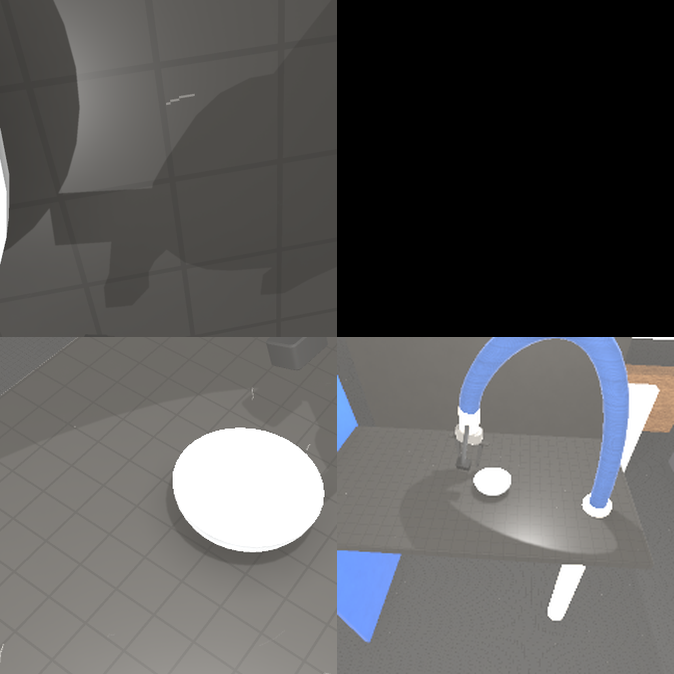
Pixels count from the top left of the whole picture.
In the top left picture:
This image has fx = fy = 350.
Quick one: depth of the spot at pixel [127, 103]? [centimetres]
10.3 cm
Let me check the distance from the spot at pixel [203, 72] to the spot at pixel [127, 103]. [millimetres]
24 mm
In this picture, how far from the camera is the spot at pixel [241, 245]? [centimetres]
13.0 cm
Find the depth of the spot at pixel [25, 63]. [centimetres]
9.5 cm
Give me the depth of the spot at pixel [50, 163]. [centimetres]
10.7 cm
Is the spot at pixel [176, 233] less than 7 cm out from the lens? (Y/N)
N
